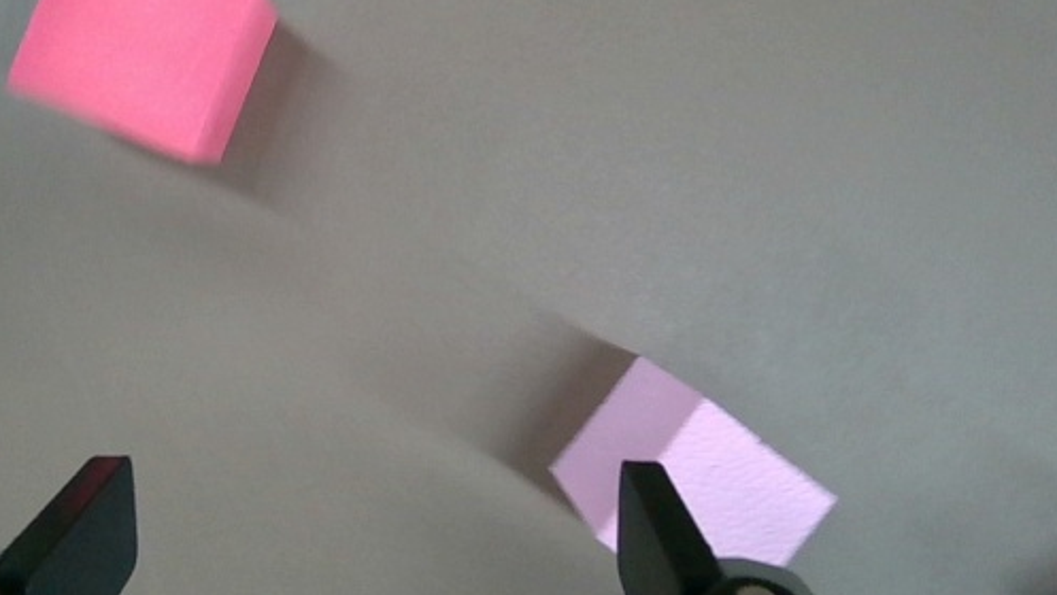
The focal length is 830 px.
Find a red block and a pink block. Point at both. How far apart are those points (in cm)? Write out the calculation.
Red block: at (147, 60), depth: about 25.8 cm
Pink block: at (698, 474), depth: about 27.7 cm
Difference in the image plane: about 22.5 cm
Depth difference = 27.7 - 25.8 = 1.9 cm
Distance = sqrt(difference in the image plane^2 + depth difference^2) = sqrt(22.5^2 + 1.9^2) = 22.6 cm
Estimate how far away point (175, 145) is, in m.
0.259
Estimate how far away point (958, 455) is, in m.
0.350
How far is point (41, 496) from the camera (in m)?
0.320
